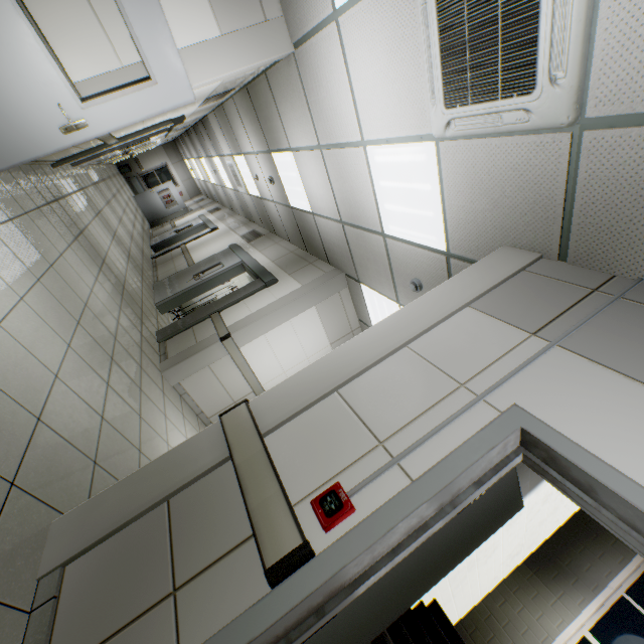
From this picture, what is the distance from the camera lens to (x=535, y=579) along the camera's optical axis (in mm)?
5480

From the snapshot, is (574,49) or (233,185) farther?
(233,185)

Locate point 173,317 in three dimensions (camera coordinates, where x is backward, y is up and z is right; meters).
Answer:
(-8.34, 0.12, -3.85)

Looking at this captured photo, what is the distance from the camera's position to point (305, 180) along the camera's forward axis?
16.3 ft

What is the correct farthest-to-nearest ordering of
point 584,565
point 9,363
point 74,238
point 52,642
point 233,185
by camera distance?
point 233,185
point 584,565
point 74,238
point 9,363
point 52,642

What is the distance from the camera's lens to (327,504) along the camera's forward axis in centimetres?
129

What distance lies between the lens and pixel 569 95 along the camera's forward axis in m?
1.58

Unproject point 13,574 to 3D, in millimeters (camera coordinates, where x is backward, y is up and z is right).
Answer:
(-1371, -1073, -1313)

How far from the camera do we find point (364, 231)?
4160mm

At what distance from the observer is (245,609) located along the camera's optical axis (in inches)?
44.8

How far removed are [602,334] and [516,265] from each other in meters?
0.75

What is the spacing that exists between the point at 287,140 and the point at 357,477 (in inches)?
191

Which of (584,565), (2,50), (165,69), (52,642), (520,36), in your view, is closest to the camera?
(52,642)

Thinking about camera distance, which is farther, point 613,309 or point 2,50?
point 2,50

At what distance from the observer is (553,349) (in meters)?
1.59

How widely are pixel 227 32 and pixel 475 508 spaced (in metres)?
4.43

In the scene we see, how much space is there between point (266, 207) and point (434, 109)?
6.11 meters

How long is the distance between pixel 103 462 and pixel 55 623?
3.91ft

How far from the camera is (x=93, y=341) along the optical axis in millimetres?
3268

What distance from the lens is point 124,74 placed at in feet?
9.78

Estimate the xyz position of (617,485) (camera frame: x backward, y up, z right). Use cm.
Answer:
(-106, -54, 98)

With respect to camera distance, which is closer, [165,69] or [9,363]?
[9,363]

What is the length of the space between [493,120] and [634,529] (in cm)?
211
